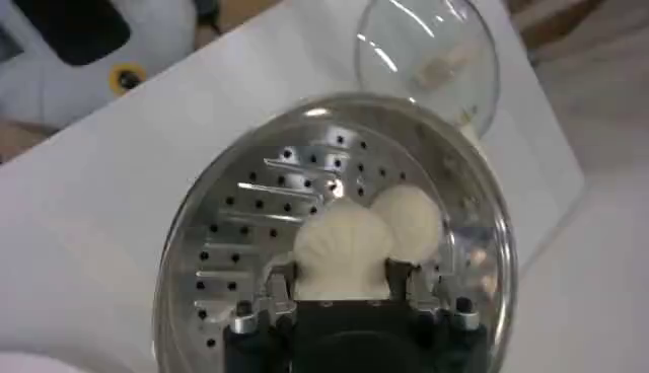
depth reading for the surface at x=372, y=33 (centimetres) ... 50.5
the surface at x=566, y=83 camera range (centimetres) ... 114.1
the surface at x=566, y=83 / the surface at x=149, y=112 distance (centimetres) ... 132.1
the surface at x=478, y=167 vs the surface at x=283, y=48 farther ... surface at x=283, y=48
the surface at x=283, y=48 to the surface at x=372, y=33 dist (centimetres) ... 14.8
